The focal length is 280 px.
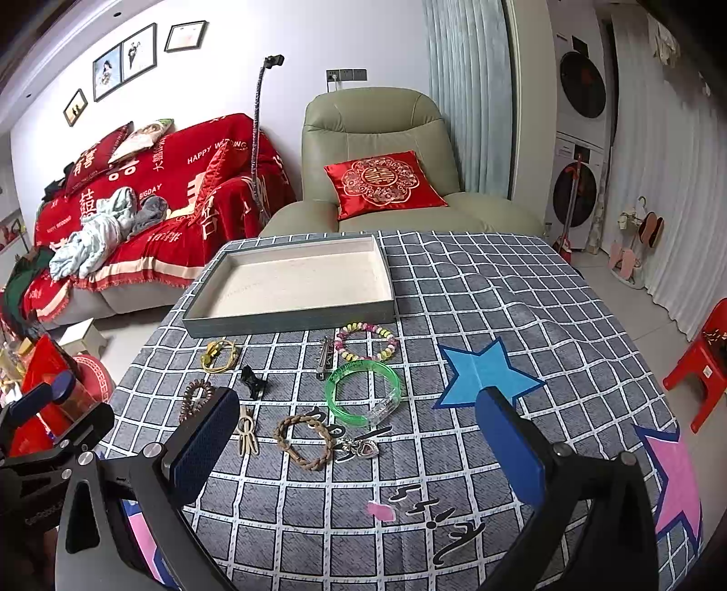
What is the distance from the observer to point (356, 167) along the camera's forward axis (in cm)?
107.1

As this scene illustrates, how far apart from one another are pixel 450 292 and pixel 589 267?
6.390 feet

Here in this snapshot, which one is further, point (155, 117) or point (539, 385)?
point (155, 117)

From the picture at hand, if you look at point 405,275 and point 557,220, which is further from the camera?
point 557,220

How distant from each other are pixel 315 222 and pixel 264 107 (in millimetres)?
1220

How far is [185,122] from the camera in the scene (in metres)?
1.331

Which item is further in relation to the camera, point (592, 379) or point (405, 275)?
point (405, 275)

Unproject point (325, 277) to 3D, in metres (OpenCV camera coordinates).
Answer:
(-0.049, -0.053, 0.452)

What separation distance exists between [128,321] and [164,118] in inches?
54.96

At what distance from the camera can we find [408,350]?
12.53 inches

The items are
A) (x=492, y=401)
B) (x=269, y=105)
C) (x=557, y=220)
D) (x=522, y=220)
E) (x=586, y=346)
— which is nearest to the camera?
(x=492, y=401)

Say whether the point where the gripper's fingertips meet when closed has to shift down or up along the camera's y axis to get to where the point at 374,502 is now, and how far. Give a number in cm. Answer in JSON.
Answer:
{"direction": "down", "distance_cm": 11.7}

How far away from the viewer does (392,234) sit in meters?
0.579

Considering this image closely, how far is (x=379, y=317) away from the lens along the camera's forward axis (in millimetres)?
351

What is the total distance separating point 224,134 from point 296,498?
174.4 cm

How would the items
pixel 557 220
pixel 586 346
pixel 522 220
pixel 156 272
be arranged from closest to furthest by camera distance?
pixel 586 346
pixel 522 220
pixel 156 272
pixel 557 220

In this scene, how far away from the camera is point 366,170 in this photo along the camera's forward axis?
1.045 m

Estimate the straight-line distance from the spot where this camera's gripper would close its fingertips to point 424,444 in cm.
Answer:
14.0

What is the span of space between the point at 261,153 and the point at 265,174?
238 millimetres

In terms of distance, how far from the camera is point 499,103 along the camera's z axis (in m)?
0.863

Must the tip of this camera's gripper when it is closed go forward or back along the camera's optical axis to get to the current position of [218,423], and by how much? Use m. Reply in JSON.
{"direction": "back", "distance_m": 0.042}

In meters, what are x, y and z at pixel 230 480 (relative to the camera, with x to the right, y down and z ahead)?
(-0.114, 0.153, 0.200)

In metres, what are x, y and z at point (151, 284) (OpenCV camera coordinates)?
(-0.950, -0.120, 1.041)

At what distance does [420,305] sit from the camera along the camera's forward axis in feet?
1.260

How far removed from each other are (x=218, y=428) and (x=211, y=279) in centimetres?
41.3

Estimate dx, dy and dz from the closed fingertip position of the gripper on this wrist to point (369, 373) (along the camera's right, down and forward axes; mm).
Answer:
(13, 31, 167)

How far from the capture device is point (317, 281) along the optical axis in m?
0.445
